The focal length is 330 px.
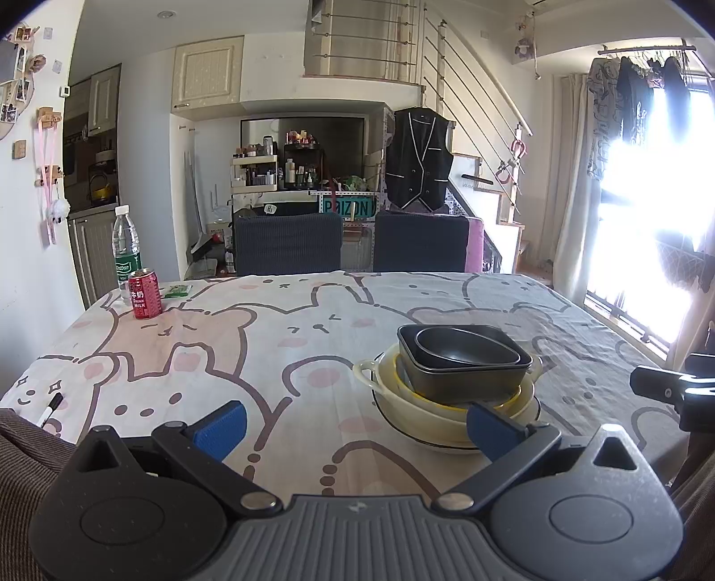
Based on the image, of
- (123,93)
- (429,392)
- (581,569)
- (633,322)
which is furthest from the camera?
(633,322)

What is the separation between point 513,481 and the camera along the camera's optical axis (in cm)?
6.6

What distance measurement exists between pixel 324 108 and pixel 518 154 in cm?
150.0

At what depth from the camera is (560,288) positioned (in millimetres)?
2641

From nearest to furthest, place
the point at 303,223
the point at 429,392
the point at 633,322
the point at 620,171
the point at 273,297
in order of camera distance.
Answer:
the point at 429,392 → the point at 273,297 → the point at 303,223 → the point at 620,171 → the point at 633,322

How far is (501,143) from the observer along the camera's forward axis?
209.2 centimetres

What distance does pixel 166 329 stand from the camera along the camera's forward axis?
551 mm

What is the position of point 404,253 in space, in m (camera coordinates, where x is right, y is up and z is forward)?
(0.191, 0.292, 1.303)

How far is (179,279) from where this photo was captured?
2173mm

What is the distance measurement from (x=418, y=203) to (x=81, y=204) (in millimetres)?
2668

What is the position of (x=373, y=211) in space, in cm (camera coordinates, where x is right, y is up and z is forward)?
(11.9, 80.0, 222.5)

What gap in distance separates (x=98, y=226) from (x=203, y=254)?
2.977 feet

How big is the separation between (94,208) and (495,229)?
3091 millimetres

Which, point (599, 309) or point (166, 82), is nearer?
point (166, 82)

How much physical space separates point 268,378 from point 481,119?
2.457 m

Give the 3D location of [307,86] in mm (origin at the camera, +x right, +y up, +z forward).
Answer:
(-312, 1529, 1707)

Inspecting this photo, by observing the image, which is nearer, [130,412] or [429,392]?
[429,392]

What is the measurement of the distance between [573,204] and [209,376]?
3142 mm

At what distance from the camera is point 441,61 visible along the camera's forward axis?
174.4cm

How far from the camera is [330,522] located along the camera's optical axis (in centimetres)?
5.4

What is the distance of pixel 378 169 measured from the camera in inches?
83.89

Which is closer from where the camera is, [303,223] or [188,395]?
[188,395]

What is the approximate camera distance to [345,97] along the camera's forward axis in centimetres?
178.3
